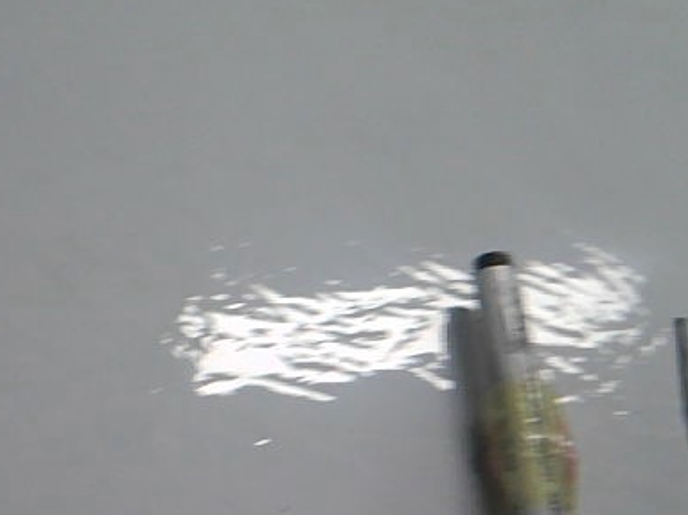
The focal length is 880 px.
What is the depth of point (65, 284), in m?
0.317
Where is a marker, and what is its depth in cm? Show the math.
Position in the image: (525, 431)
Endpoints: (486, 460), (568, 433)
Size in the image = √((568 − 486)² + (460 − 433)²) = 86 px
Physical size ≈ 2.7 cm
Distance = focal length × physical size / size in the image = 880 × 2.7 / 86 = 27.6 cm
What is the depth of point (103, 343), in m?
0.310
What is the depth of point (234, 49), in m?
0.364
